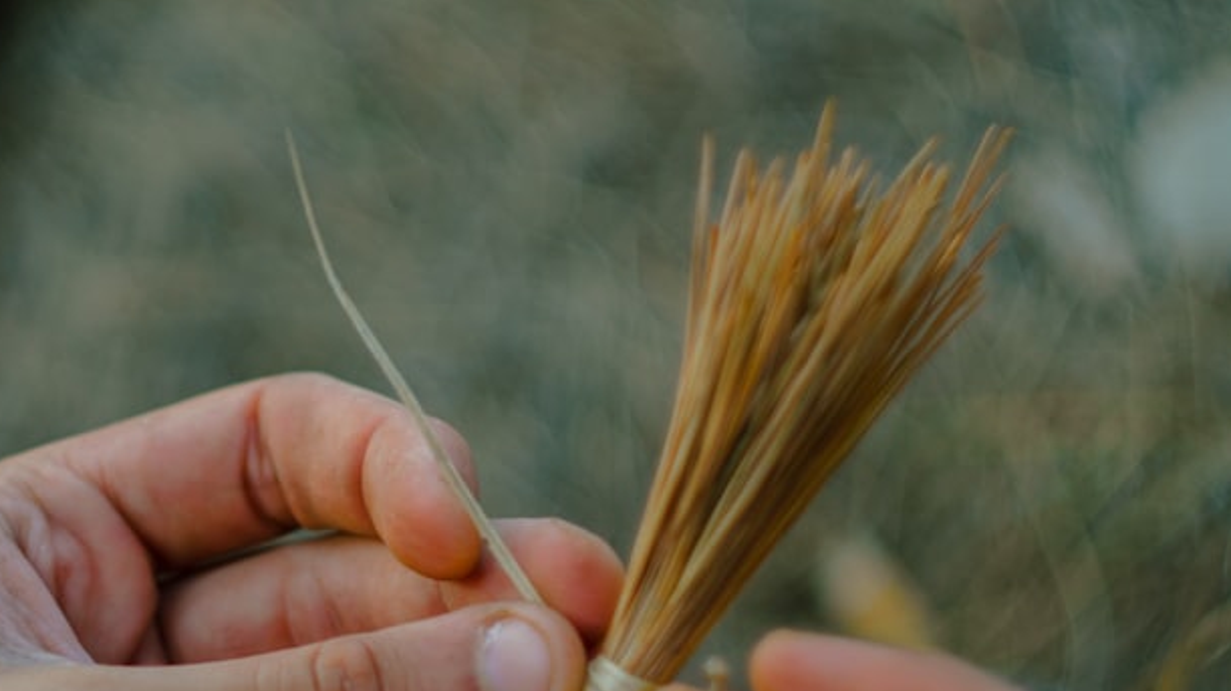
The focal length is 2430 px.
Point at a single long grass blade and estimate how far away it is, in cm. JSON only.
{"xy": [407, 395], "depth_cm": 34.6}
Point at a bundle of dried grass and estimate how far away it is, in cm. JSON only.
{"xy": [768, 383], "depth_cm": 31.2}
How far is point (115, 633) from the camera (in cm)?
39.7
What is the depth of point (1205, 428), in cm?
48.3
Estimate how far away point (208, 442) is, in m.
0.396
